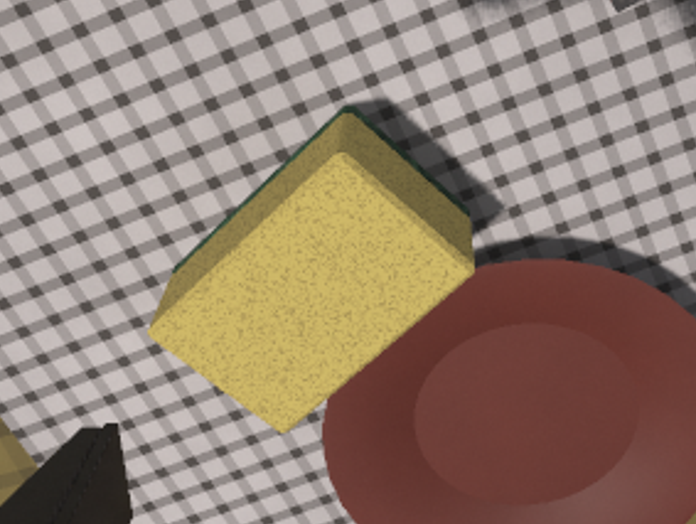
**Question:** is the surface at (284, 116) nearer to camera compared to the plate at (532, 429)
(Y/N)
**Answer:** Y

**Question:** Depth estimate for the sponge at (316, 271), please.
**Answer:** Approximately 32 centimetres

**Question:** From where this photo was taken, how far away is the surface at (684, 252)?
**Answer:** Approximately 36 centimetres

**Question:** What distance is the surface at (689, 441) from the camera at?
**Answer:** Approximately 39 centimetres

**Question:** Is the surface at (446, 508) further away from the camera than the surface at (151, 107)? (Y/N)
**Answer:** Y

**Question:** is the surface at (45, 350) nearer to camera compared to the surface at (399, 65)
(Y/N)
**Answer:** N

